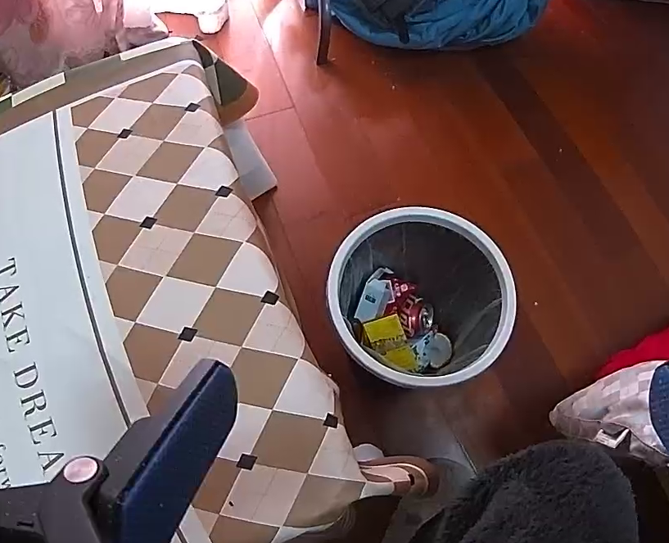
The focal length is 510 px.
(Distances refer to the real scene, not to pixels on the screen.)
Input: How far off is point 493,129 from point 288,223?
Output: That's roughly 21.0 inches.
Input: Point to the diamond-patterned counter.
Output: 52,284
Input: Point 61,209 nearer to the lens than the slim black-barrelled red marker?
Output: I can't tell, because I don't see any slim black-barrelled red marker.
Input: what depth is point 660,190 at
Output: Approximately 42.2 inches.
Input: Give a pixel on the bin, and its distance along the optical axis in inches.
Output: 422,288, 32.0 inches
